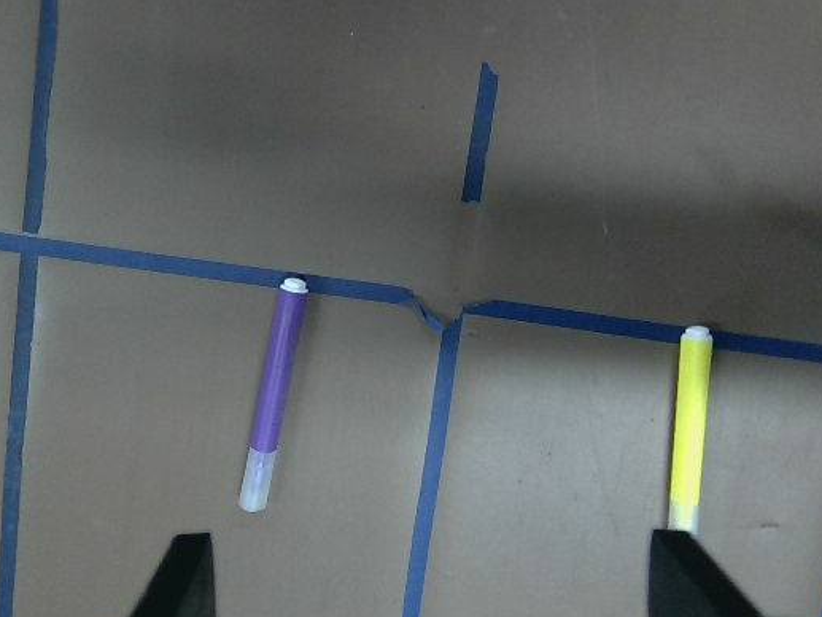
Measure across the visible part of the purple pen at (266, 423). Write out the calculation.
True span ~ 13.6 cm
Opposite edges: (249, 511), (295, 279)
Span in the image = sqrt((295 - 249)**2 + (511 - 279)**2) = 237 px
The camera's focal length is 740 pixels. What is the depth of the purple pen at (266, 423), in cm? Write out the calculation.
Depth = focal length * true span / span in the image = 740 * 13.6 / 237 = 42.5 cm
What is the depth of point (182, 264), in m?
0.41
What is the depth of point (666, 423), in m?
0.41
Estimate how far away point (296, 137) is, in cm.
39.6
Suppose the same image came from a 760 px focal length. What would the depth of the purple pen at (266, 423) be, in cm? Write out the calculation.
Depth = focal length * true span / span in the image = 760 * 13.6 / 237 = 43.6 cm
